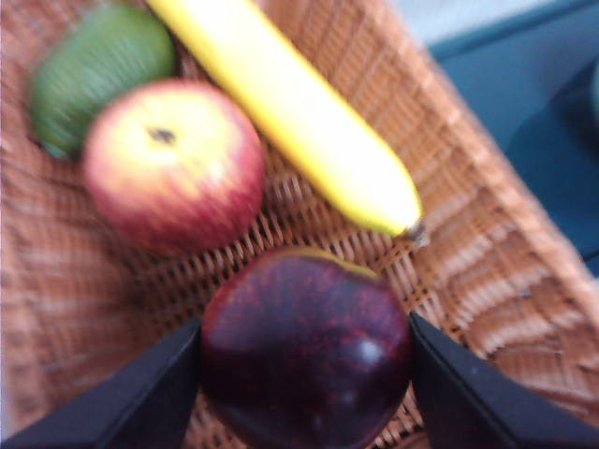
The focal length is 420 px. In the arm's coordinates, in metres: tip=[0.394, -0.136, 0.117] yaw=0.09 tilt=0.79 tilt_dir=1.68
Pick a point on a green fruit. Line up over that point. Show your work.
Green fruit: at (98, 70)
Going straight down, the gripper lands at: (309, 327)
Offset right in the picture ≈ -0.092 m
Offset up in the picture ≈ 0.116 m
Picture right, in the arm's axes = (cos(yaw), sin(yaw)) = (cos(0.09), sin(0.09)) = (0.996, 0.090)
Picture up, in the arm's axes = (-sin(yaw), cos(yaw)) = (-0.090, 0.996)
Move = offset right × picture right + offset up × picture up = -0.092 × (0.996, 0.090) + 0.116 × (-0.090, 0.996) = (-0.102, 0.107) m
New position = tip + move = (0.394, -0.136) + (-0.102, 0.107) = (0.292, -0.029) m
Distance to move = √((-0.102)² + 0.107²) = 0.148 m
Lined up to begin with (within 0.02 m)? 0.148 ≥ 0.02, so no
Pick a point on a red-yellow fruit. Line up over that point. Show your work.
Red-yellow fruit: at (173, 164)
Going straight down, the gripper lands at: (309, 327)
Offset right in the picture ≈ -0.049 m
Offset up in the picture ≈ 0.060 m
Picture right, in the arm's axes = (cos(yaw), sin(yaw)) = (cos(0.09), sin(0.09)) = (0.996, 0.090)
Picture up, in the arm's axes = (-sin(yaw), cos(yaw)) = (-0.090, 0.996)
Move = offset right × picture right + offset up × picture up = -0.049 × (0.996, 0.090) + 0.060 × (-0.090, 0.996) = (-0.054, 0.055) m
New position = tip + move = (0.394, -0.136) + (-0.054, 0.055) = (0.340, -0.081) m
Distance to move = √((-0.054)² + 0.055²) = 0.077 m
Lined up to begin with (within 0.02 m)? 0.077 ≥ 0.02, so no
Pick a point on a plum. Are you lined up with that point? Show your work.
Plum: at (304, 351)
Going straight down, the gripper lands at: (309, 327)
Offset right in the picture ≈ -0.001 m
Offset up in the picture ≈ -0.011 m
Picture right, in the arm's axes = (cos(yaw), sin(yaw)) = (cos(0.09), sin(0.09)) = (0.996, 0.090)
Picture up, in the arm's axes = (-sin(yaw), cos(yaw)) = (-0.090, 0.996)
Move = offset right × picture right + offset up × picture up = -0.001 × (0.996, 0.090) + (-0.011) × (-0.090, 0.996) = (0.000, -0.011) m
New position = tip + move = (0.394, -0.136) + (0.000, -0.011) = (0.394, -0.147) m
Distance to move = √(0.000² + (-0.011)²) = 0.011 m
Lined up (within 0.02 m)? 0.011 < 0.02, so yes
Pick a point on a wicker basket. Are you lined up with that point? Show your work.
Wicker basket: at (468, 235)
Going straight down, the gripper lands at: (309, 327)
Offset right in the picture ≈ 0.067 m
Offset up in the picture ≈ 0.047 m
Picture right, in the arm's axes = (cos(yaw), sin(yaw)) = (cos(0.09), sin(0.09)) = (0.996, 0.090)
Picture up, in the arm's axes = (-sin(yaw), cos(yaw)) = (-0.090, 0.996)
Move = offset right × picture right + offset up × picture up = 0.067 × (0.996, 0.090) + 0.047 × (-0.090, 0.996) = (0.063, 0.053) m
New position = tip + move = (0.394, -0.136) + (0.063, 0.053) = (0.457, -0.083) m
Distance to move = √(0.063² + 0.053²) = 0.082 m
Lined up (within 0.02 m)? 0.082 ≥ 0.02, so no
